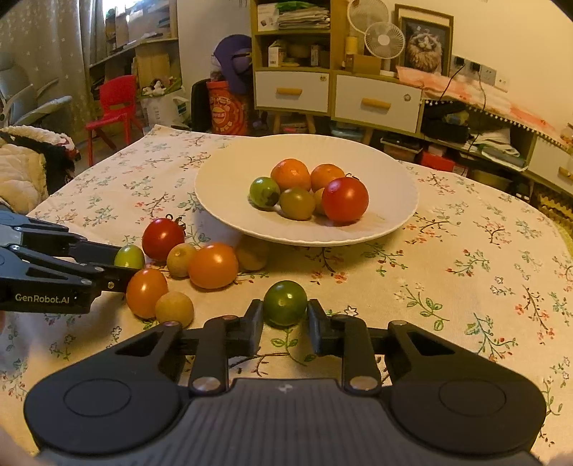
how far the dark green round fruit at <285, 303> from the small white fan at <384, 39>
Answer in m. 1.232 meters
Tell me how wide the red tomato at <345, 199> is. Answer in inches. 1.5 inches
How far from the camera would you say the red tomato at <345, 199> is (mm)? 200 millimeters
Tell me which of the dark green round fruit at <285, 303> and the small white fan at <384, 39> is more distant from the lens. the small white fan
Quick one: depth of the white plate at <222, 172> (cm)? 25.9 centimeters
